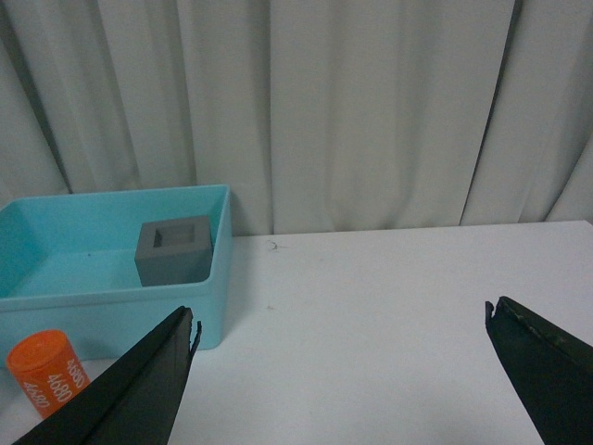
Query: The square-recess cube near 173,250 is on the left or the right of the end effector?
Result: left
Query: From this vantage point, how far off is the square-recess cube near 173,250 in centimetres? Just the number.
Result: 43.8
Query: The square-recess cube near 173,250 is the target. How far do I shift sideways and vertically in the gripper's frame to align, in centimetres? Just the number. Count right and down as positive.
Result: (-15.6, 17.4)
